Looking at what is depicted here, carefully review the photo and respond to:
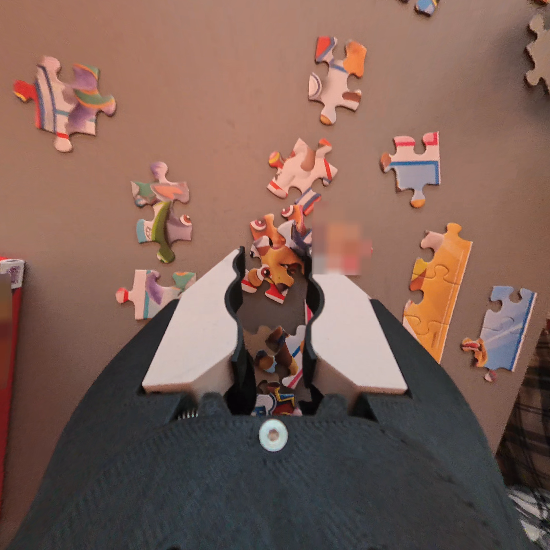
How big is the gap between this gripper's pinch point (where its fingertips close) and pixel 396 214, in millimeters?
92

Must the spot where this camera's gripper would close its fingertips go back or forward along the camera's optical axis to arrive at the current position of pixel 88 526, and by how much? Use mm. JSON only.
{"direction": "back", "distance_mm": 113}

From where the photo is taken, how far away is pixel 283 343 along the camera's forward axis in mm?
164

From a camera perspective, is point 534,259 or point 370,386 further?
point 534,259

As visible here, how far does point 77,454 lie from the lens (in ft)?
0.163

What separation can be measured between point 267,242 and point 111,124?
0.390ft

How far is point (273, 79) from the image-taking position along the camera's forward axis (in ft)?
0.484

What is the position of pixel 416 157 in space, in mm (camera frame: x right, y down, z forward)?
(99, -83, 162)

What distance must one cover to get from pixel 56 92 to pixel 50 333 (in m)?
0.145

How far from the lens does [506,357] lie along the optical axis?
0.608 ft

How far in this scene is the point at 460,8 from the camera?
6.11 inches

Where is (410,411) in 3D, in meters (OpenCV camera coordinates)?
(0.034, 0.034, 0.057)

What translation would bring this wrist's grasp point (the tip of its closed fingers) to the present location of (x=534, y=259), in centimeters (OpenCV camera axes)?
(20.3, 0.4, 2.8)

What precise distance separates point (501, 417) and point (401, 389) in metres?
0.220

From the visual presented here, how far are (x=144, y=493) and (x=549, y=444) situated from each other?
0.403 m

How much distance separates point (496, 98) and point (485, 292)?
14.0 centimetres

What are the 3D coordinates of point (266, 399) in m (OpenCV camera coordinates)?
(-0.006, 0.090, 0.167)

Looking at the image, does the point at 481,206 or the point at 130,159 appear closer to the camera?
the point at 130,159

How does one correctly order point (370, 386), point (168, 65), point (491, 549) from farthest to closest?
point (168, 65) > point (370, 386) > point (491, 549)

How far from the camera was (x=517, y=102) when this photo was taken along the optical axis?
166 mm

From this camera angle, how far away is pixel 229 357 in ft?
0.229

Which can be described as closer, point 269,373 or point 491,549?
point 491,549

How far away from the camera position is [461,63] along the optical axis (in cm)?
15.9

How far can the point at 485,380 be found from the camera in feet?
0.614

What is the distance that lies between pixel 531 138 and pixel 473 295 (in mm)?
122

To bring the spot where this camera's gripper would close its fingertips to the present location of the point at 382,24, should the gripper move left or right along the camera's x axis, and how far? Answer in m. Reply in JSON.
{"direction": "right", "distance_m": 0.070}

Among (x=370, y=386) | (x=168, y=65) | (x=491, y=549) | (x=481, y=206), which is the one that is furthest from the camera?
(x=481, y=206)
